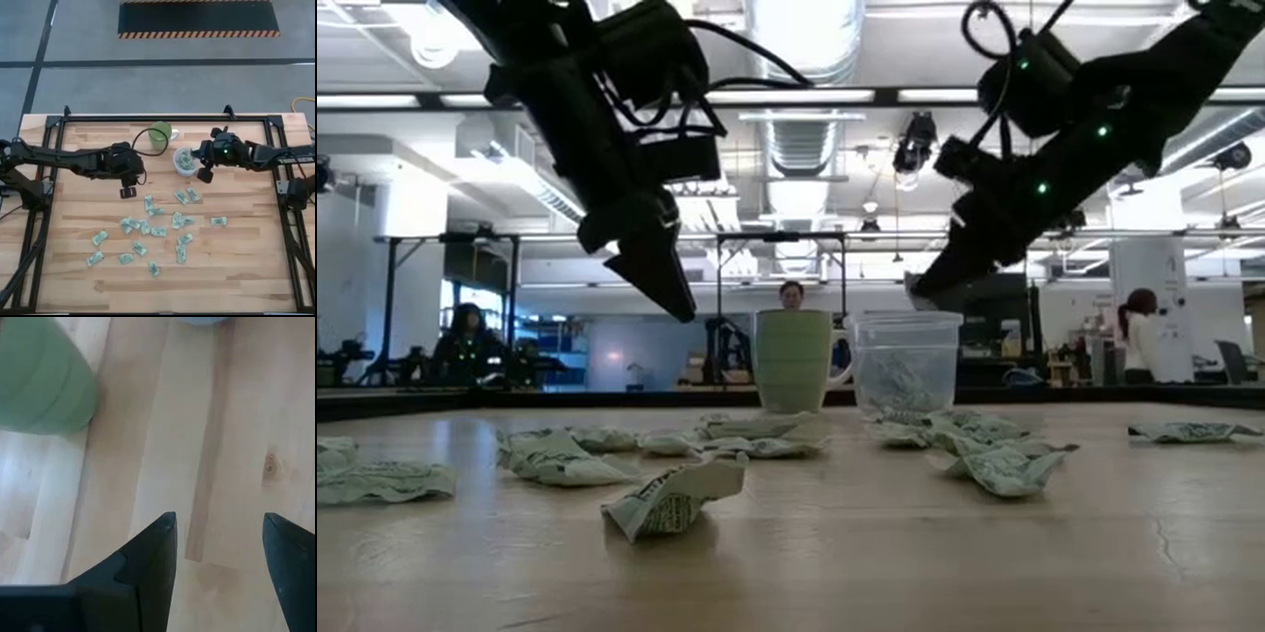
Query: In the wrist view, how should the gripper be shifted to sit in line with the green mug located at (9, 367), in cm? No need to be exact.
Result: 10 centimetres left, 6 centimetres up
Query: Along the approach direction, how far must the gripper still advance to reach the green mug located at (9, 367), in cm? No need to be exact.
Result: ~6 centimetres
